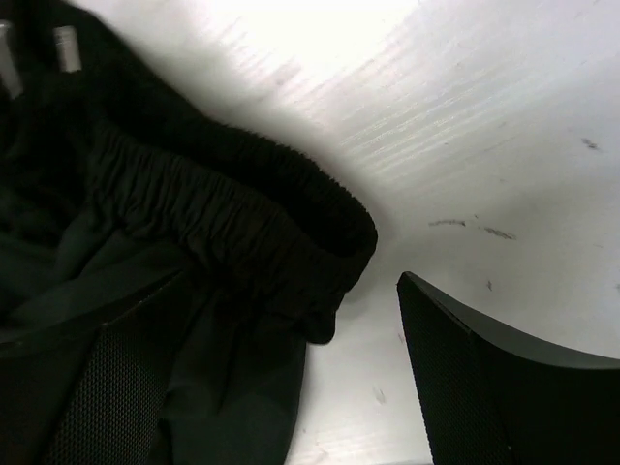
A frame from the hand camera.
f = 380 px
Operator: Can you tell how far point 480,208 is from the camera (cm)? Digits only.
Robot: 15.5
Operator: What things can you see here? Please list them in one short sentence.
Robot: I can see a dark gathered garment, a pale marked surface and two dark gripper fingers.
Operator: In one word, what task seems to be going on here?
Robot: Grasping
Operator: Quick one: point 254,348 or point 603,251, which is farther out from the camera?
Robot: point 254,348
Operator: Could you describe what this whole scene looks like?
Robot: A dark, bunched-up piece of fabric with a gathered, elastic-looking band lies on a pale, slightly shiny surface. The surface has a few dark scuffs or specks on it. Two dark, textured gripper fingers reach in from the bottom of the view.
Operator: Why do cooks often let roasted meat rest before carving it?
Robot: Resting helps the meat hold on to more of its juices when it is cut.
Operator: Measure how far the waistband at pixel 232,203 and point 504,172 are from each other. I need it in cm. Digits only.
Robot: 10.8
